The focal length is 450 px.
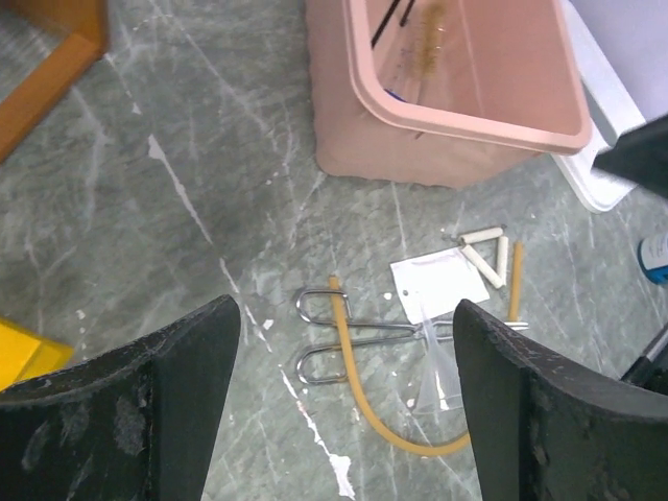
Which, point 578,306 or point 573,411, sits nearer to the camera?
point 573,411

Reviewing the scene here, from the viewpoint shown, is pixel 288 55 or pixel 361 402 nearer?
pixel 361 402

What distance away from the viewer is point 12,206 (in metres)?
0.318

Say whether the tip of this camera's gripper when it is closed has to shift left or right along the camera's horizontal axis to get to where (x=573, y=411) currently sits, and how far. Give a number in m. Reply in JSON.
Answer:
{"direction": "right", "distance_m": 0.031}

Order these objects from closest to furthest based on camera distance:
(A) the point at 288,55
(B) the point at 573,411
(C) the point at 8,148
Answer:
1. (B) the point at 573,411
2. (C) the point at 8,148
3. (A) the point at 288,55

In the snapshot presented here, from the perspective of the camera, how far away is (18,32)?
35.1cm

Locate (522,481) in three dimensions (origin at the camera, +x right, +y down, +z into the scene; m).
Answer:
(0.036, 0.044, 0.082)

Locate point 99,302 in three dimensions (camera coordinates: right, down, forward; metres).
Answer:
(-0.162, 0.036, 0.322)

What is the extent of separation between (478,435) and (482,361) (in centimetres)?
2.0

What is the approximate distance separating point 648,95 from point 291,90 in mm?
549

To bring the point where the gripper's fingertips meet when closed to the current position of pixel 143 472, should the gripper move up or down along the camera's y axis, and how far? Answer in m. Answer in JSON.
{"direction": "down", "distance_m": 0.024}

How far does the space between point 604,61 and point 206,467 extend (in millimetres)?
744

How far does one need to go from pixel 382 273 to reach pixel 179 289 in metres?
0.174

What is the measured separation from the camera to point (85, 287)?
32.1 centimetres

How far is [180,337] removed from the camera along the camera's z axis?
0.106 metres

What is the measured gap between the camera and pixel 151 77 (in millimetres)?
380

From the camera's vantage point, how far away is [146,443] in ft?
0.290

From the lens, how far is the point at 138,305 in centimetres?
33.0

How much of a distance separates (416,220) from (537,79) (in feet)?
0.551

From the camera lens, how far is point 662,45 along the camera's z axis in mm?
593

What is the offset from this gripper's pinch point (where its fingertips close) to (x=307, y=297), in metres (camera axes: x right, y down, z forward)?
(-0.025, 0.021, 0.230)

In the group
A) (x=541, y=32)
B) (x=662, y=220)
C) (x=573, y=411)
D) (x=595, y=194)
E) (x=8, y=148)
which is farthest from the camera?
(x=662, y=220)

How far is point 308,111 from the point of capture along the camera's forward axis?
428mm

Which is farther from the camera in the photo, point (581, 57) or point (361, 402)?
point (581, 57)

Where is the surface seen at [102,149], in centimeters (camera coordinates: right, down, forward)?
(-17.4, -7.6, 35.1)

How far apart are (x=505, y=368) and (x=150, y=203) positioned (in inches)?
12.60

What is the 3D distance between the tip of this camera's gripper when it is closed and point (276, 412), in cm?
22.6
